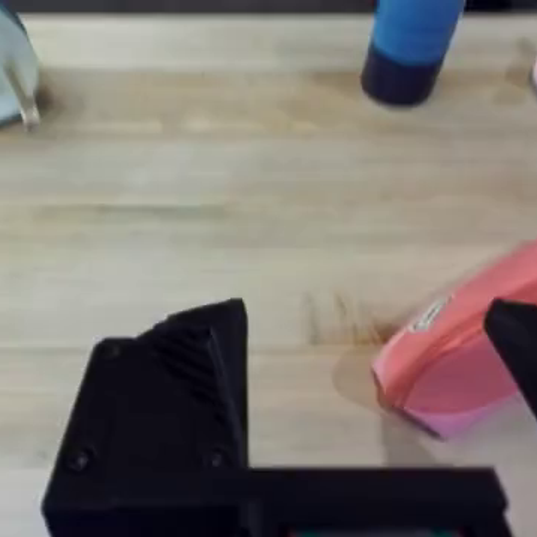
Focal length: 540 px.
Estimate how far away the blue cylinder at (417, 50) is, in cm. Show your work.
True span ~ 6.6 cm
Opposite edges: (373, 40), (443, 56)
Span in pixels = sqrt((443 - 373)**2 + (56 - 40)**2) = 72 px
Depth = focal length * true span / span in pixels = 540 * 6.6 / 72 = 49.5 cm
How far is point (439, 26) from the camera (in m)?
0.475
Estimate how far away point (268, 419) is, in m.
0.400
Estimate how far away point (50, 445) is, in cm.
39.1
